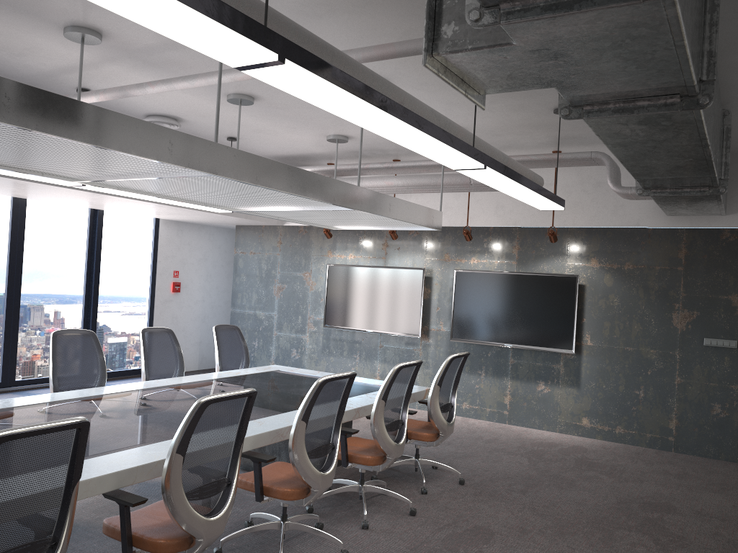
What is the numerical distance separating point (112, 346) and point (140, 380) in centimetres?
66

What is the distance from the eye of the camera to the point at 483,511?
4.92 meters

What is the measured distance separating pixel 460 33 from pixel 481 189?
4.55 m

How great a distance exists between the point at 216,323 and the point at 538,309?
6.12 metres

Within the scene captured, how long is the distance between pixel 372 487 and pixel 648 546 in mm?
1974

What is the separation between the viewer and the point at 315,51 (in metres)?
3.13

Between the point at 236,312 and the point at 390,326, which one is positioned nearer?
the point at 390,326

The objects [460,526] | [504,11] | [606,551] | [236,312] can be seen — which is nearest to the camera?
[504,11]

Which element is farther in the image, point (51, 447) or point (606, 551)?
point (606, 551)

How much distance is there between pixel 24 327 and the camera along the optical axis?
28.2 feet

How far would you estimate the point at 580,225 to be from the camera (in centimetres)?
782

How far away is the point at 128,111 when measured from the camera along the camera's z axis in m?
6.69

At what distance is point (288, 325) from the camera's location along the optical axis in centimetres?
1002

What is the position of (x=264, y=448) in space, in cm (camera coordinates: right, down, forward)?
(-90, 148, 549)

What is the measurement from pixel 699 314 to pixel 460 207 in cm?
318

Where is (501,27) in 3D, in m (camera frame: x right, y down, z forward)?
(0.49, -0.92, 2.36)

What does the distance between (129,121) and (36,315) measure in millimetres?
6543

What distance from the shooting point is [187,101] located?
6164 millimetres

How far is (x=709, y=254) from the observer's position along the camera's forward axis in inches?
279

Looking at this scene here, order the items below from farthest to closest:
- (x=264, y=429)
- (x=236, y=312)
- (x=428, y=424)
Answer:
(x=236, y=312) → (x=428, y=424) → (x=264, y=429)

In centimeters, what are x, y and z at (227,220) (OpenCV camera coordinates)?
(-219, -86, 987)

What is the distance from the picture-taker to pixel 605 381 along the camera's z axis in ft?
24.9

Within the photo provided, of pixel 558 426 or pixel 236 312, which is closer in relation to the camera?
pixel 558 426
